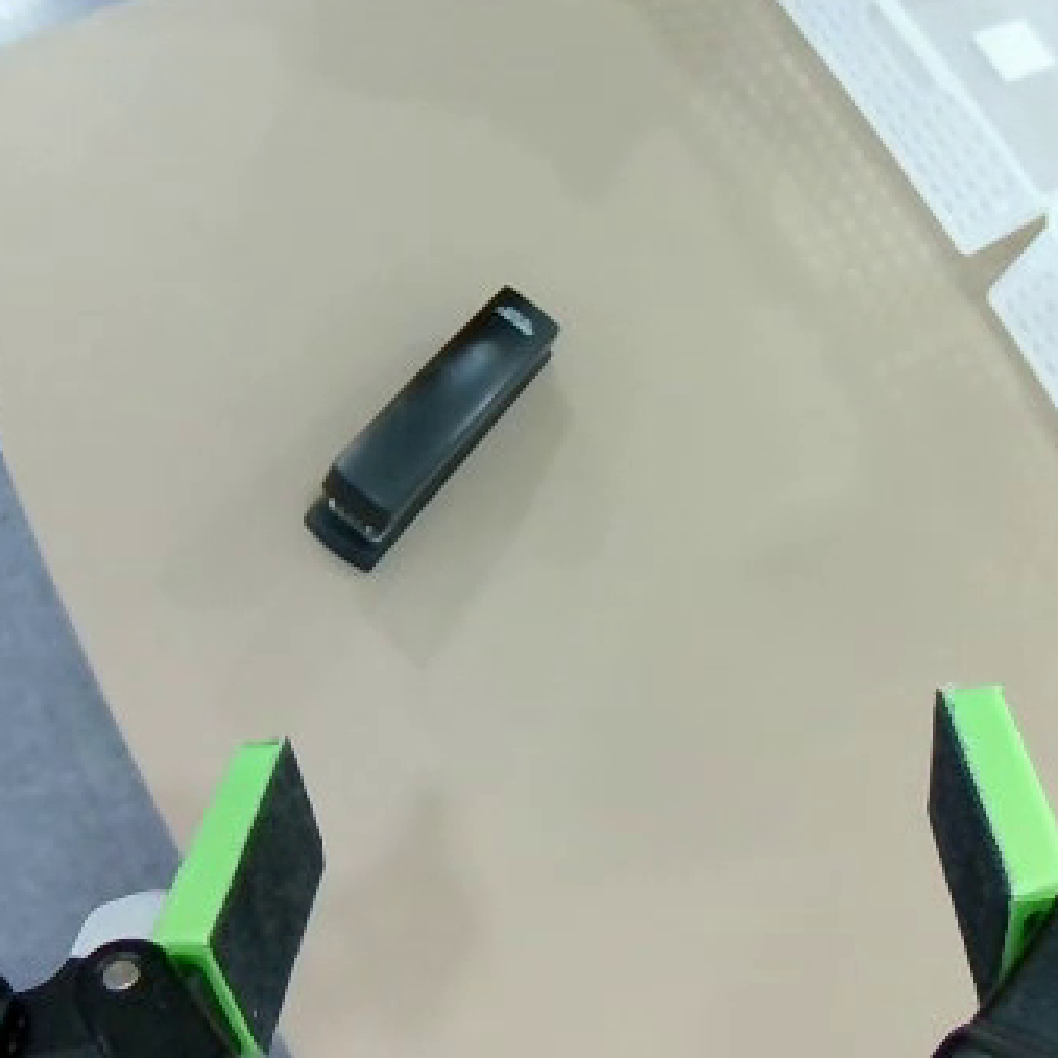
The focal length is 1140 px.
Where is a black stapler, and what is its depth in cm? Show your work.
Location: (446, 408)
Edge pixels: (326, 546), (530, 304)
Size in the image = √((530 - 326)² + (546 - 304)²) = 317 px
Real size ≈ 11.9 cm
Distance from the camera = focal length · real size / size in the image = 1140 · 11.9 / 317 = 42.8 cm
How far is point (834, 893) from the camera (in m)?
0.41
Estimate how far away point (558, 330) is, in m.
0.43
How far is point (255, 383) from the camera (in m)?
0.44
